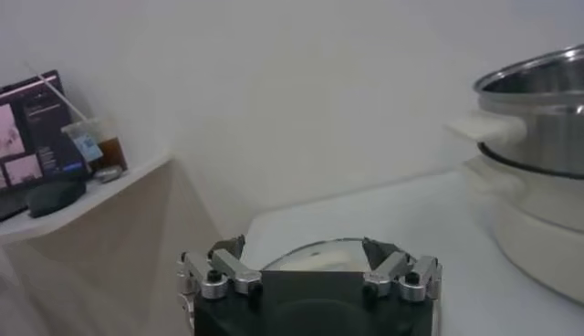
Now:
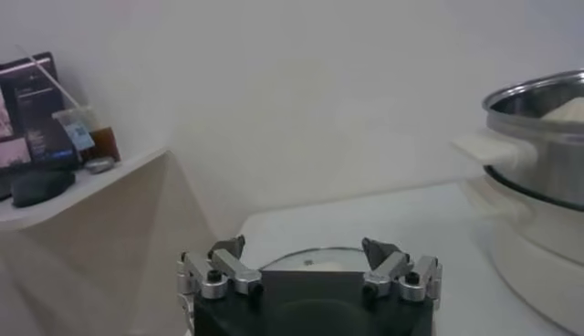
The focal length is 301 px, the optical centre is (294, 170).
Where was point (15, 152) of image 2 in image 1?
[27, 169]
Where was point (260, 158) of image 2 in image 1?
[263, 158]
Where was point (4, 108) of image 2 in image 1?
[14, 126]
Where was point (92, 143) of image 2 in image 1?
[100, 154]
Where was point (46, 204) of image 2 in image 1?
[61, 213]
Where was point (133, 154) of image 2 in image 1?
[140, 163]
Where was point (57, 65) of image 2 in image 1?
[63, 81]
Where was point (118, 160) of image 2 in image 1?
[125, 169]
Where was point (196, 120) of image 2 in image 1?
[199, 126]
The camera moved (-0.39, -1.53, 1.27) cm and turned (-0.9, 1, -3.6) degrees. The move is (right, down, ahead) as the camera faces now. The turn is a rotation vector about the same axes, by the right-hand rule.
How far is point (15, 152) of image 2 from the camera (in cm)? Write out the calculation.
Match in image 1: (27, 169)
Lens distortion: small
Without the rotation = (27, 169) rotated by (0.9, -1, 3.6) degrees = (18, 147)
Disparity in y = 147 - 152 = -5 px, too small to triangulate
Depth by eye ~ 68.0 cm
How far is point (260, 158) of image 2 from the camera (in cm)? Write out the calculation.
Match in image 1: (263, 158)
Lens distortion: small
Without the rotation = (263, 158) rotated by (0.9, -1, 3.6) degrees = (259, 151)
Disparity in y = 151 - 158 = -7 px, too small to triangulate
Depth by eye ~ 66.5 cm
